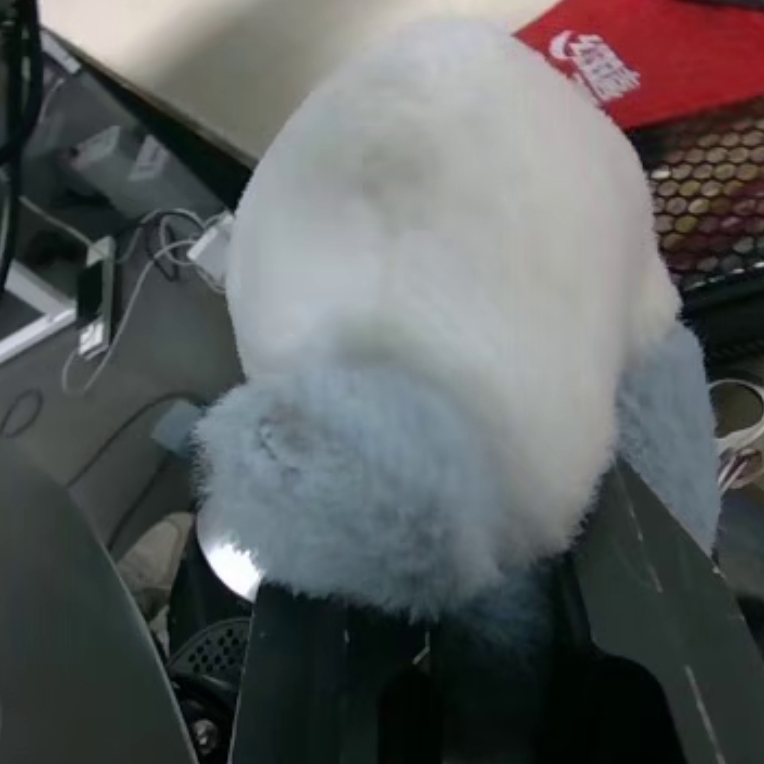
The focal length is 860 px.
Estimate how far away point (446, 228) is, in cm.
6.9
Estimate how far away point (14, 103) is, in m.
0.299
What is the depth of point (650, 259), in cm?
8.3
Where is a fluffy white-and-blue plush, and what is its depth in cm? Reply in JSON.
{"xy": [439, 311], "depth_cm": 6.6}
